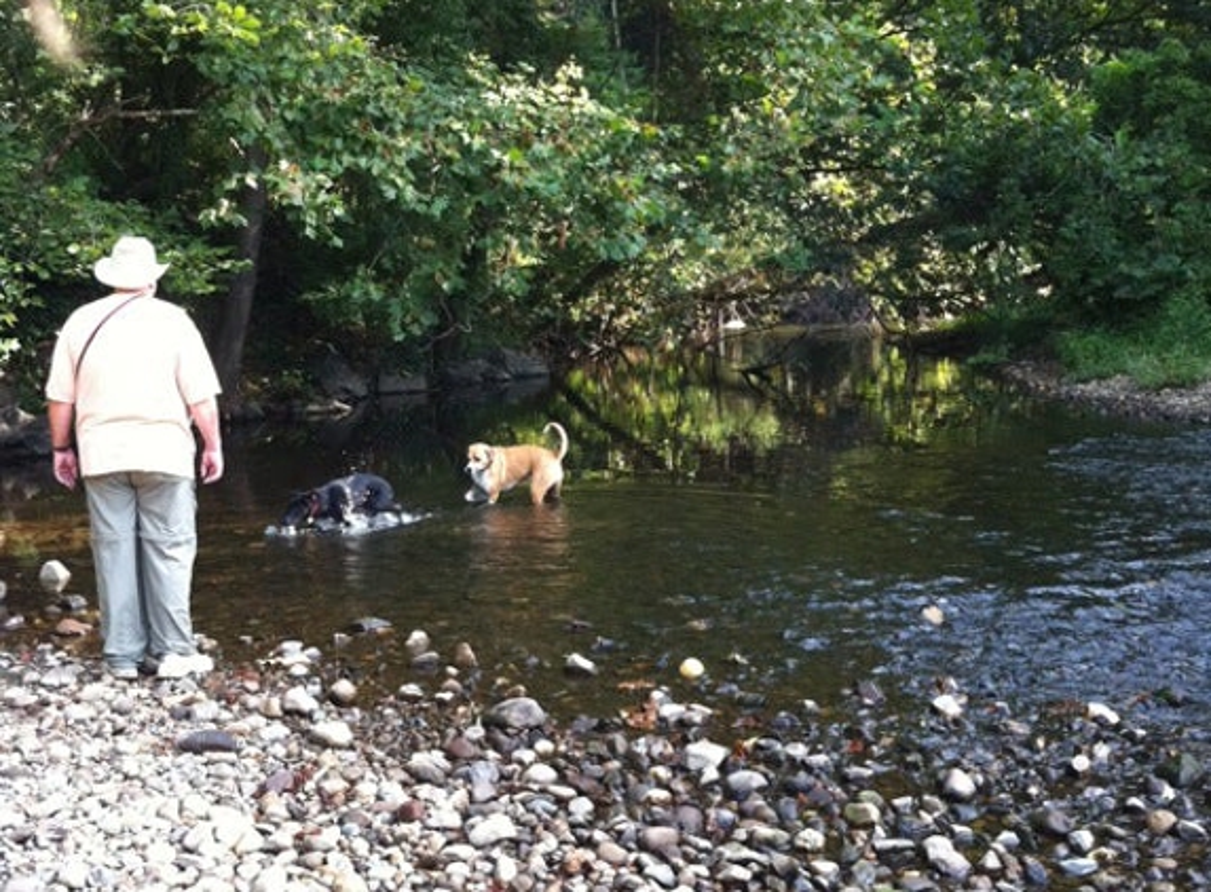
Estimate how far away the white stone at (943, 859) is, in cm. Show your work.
Endpoints: (927, 837), (963, 879)
Actual size ≈ 21.8 cm
Size in pixels = √((963 - 927)² + (879 - 837)²) = 55 px
Focal length ≈ 1230 px
Depth = focal length · actual size / size in pixels = 1230 · 21.8 / 55 = 487.5 cm
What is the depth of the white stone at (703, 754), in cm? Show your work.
Endpoints: (684, 756), (729, 751)
Actual size ≈ 21.1 cm
Size in pixels = √((729 - 684)² + (756 - 751)²) = 45 px
Depth = focal length · actual size / size in pixels = 1230 · 21.1 / 45 = 576.7 cm
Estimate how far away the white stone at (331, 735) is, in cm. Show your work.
Endpoints: (308, 733), (353, 733)
Actual size ≈ 21.5 cm
Size in pixels = 353 - 308 = 45 px
Depth = focal length · actual size / size in pixels = 1230 · 21.5 / 45 = 587.7 cm
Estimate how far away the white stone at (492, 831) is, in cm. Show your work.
Endpoints: (467, 837), (514, 822)
Actual size ≈ 19.7 cm
Size in pixels = √((514 - 467)² + (837 - 822)²) = 49 px
Depth = focal length · actual size / size in pixels = 1230 · 19.7 / 49 = 494.5 cm
